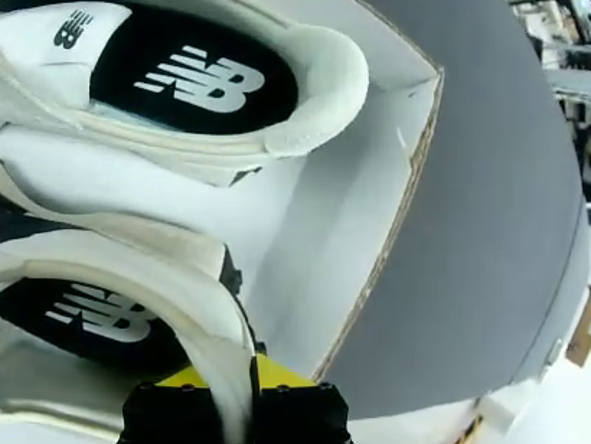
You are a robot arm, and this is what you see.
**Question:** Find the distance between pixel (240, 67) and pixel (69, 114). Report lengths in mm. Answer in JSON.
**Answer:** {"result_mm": 84}

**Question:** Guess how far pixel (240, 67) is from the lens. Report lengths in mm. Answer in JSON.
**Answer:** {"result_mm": 135}

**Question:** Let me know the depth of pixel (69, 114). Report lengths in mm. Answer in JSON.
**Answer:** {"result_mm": 80}

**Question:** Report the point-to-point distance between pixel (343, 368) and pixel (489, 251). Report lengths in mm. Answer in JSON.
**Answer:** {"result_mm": 263}

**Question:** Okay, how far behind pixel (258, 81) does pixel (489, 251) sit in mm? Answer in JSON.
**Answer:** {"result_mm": 228}

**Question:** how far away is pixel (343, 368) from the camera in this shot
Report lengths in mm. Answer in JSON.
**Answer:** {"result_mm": 289}

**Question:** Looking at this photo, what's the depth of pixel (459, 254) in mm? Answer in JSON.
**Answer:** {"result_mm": 331}

